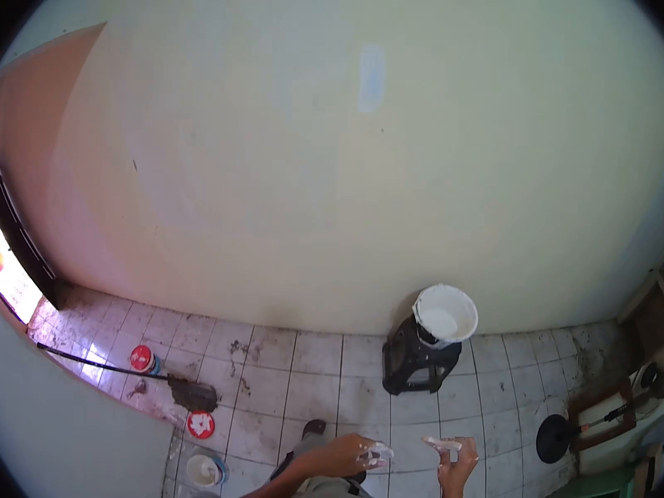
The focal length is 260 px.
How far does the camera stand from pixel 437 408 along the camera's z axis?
1220mm

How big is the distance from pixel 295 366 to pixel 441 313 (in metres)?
0.95

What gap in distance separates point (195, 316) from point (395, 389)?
149.9 centimetres

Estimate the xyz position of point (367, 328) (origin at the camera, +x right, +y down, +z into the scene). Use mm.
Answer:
(220, 491, 1512)

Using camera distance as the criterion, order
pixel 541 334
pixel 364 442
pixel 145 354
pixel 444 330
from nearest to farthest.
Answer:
pixel 364 442
pixel 444 330
pixel 145 354
pixel 541 334

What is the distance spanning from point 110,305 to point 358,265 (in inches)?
99.49

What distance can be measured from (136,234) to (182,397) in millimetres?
1038

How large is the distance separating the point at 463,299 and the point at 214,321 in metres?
1.63

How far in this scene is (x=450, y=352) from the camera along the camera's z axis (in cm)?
106.8

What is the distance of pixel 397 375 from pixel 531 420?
3.461 feet

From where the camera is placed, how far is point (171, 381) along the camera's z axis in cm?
126.7

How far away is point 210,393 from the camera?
1.24m

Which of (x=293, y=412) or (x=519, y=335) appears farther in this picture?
(x=519, y=335)

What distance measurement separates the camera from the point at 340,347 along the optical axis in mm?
1548

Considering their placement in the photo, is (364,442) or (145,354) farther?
(145,354)

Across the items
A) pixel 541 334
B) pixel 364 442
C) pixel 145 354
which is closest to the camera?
pixel 364 442

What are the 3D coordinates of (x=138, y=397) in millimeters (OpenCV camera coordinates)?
(-1397, 1040, 1186)

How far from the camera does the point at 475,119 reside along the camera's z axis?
1874 mm

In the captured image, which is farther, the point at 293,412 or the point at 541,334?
the point at 541,334

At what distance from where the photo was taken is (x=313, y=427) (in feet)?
3.71

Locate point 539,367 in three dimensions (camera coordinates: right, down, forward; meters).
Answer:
(1.530, 0.858, 1.251)

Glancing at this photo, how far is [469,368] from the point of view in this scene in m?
1.39

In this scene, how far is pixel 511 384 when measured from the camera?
1.22 meters
